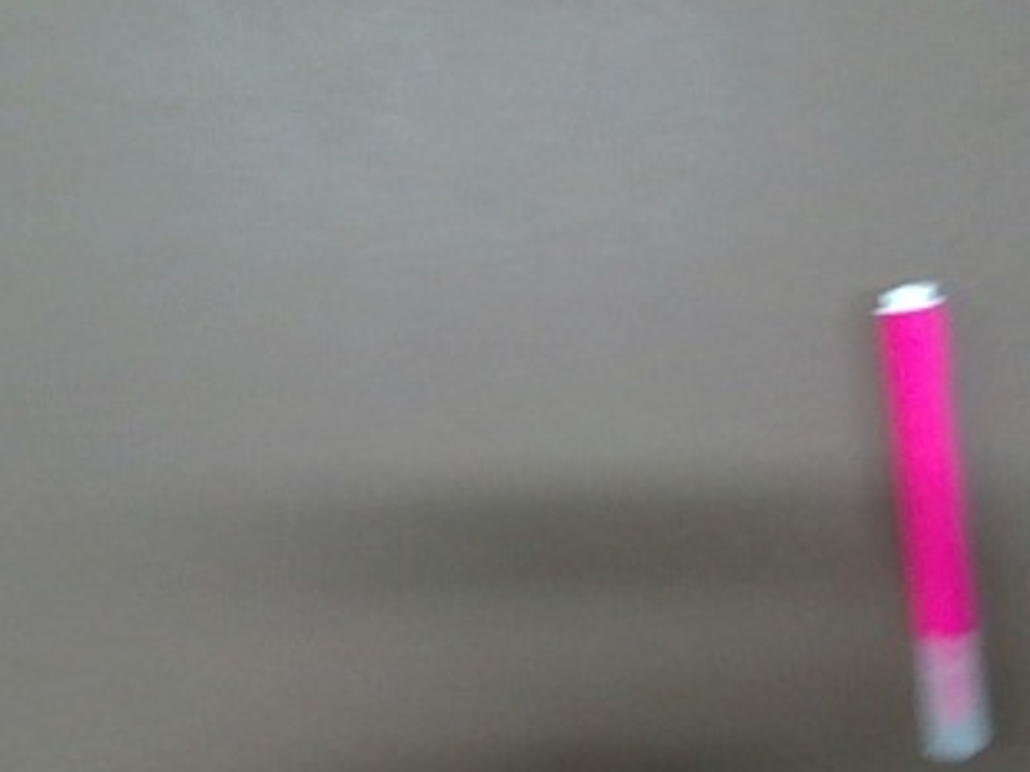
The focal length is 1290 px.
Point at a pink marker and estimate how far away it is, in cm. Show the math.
Position in the image: (912, 309)
Edges: (909, 287), (958, 758)
Apparent span = √((958 − 909)² + (758 − 287)²) = 474 px
Physical span ≈ 13.6 cm
Depth = focal length × physical span ÷ apparent span = 1290 × 13.6 ÷ 474 = 37.0 cm
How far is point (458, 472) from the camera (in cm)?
35.2
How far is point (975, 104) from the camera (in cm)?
33.1
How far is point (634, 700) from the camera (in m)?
0.369
